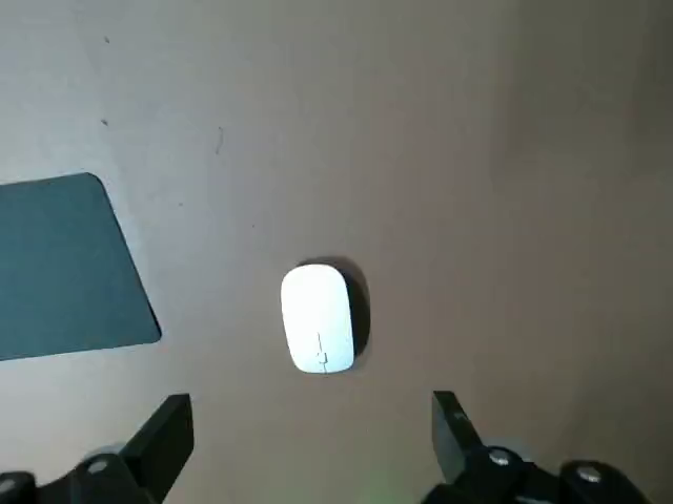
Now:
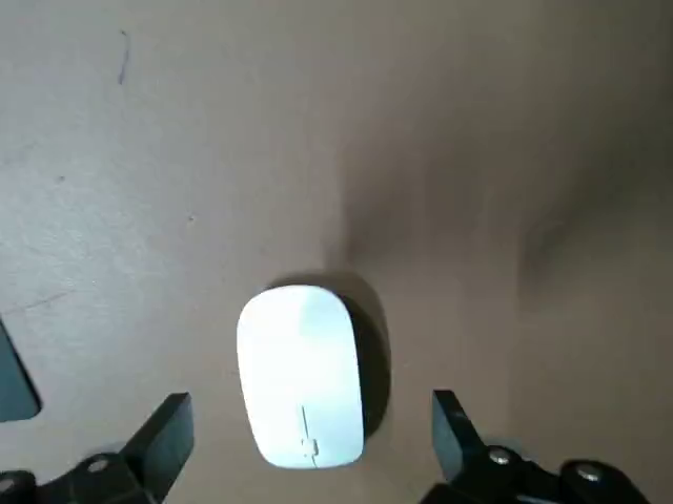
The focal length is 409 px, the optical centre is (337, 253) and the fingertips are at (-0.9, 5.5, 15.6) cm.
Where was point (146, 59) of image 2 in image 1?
[232, 141]
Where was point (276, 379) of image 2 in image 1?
[303, 317]
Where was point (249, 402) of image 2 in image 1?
[287, 330]
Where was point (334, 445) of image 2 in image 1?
[337, 358]
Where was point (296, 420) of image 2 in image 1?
[314, 341]
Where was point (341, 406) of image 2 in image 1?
[340, 334]
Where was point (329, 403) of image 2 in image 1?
[333, 333]
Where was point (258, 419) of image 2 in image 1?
[292, 340]
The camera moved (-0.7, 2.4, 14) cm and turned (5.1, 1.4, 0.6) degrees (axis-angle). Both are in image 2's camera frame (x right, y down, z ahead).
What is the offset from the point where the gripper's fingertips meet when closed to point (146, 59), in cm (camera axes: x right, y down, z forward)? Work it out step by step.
In image 1: (232, 141)
Lens distortion: small
Without the rotation = (232, 141) rotated by (-5.1, -1.4, -0.6) degrees = (223, 180)
Disparity in y = 180 - 59 = 121 px
Pixels from centre = 180 - 253 = -73 px
Depth = (focal length * move down - pixels from centre * move ahead) / disparity = (409 * 2.4 - (-73) * 14) / 121 = (981.6 - (-1022)) / 121 = 2003.6 / 121 = 16.6 cm
Right of the camera ~ -7.8 cm
Down from the camera ~ -8.0 cm
Offset = (right, down, depth) - fingertips = (-7.8, -8.0, 16.6) - (-0.9, 5.5, 15.6) = (-6.9, -13.5, 1.0) cm
Would closing now pinch that exact spot? no
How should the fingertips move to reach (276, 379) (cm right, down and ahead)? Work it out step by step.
In image 1: (303, 317)
Lens distortion: small
Without the rotation = (303, 317) rotated by (-5.1, -1.4, -0.6) degrees = (293, 356)
Disparity in y = 356 - 379 = -23 px
Pixels from centre = 356 - 253 = 103 px
Depth = (focal length * move down - pixels from centre * move ahead) / disparity = (409 * 2.4 - 103 * 14) / (-23) = (981.6 - 1442) / (-23) = -460.4 / (-23) = 20.0 cm
Right of the camera = (x - centre x) * depth / focal length = (276 - 337) * 20.0 / 409 = -3.0 cm
Down from the camera = (y - centre y) * depth / focal length = (379 - 253) * 20.0 / 409 = 6.2 cm
Offset = (right, down, depth) - fingertips = (-3.0, 6.2, 20.0) - (-0.9, 5.5, 15.6) = (-2.1, 0.7, 4.4) cm
Would closing now pinch that exact spot? no
